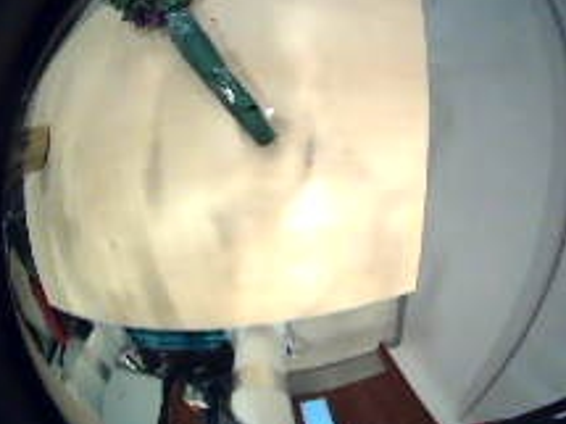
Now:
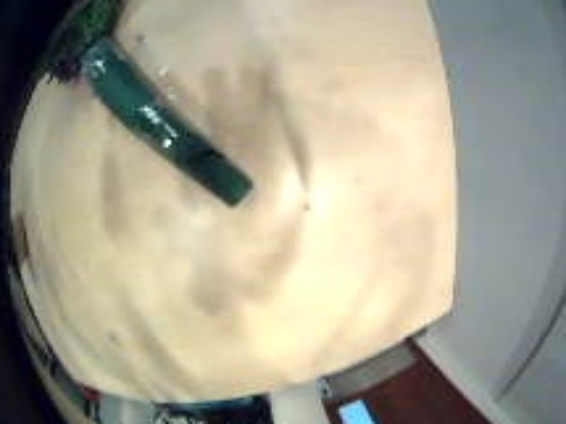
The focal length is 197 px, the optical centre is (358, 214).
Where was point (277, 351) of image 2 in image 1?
[255, 285]
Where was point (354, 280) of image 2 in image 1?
[329, 233]
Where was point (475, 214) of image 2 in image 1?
[457, 227]
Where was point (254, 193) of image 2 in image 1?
[270, 148]
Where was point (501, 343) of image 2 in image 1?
[469, 359]
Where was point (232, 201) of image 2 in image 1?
[256, 146]
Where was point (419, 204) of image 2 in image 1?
[391, 185]
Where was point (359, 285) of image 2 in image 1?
[333, 239]
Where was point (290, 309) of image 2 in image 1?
[275, 245]
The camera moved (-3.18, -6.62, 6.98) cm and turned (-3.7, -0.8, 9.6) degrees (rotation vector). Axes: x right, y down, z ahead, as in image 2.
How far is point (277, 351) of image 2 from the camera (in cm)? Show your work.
Same point in image 1: (255, 285)
Lens distortion: too large to triangulate
Estimated depth ≈ 22.4 cm
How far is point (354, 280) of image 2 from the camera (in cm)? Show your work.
Same point in image 1: (329, 233)
Lens distortion: small
Without the rotation = (329, 233) rotated by (3.7, 0.8, -9.6) degrees = (334, 225)
Shift in y = 225 - 280 = -55 px
Pixels from centre = 225 - 214 = 11 px
Depth = (focal length * move down - pixels from centre * move ahead) / shift = (197 * (-6.62) - 11 * 6.98) / (-55) = (-1304.14 - 76.78) / (-55) = -1380.92 / (-55) = 25.1 cm
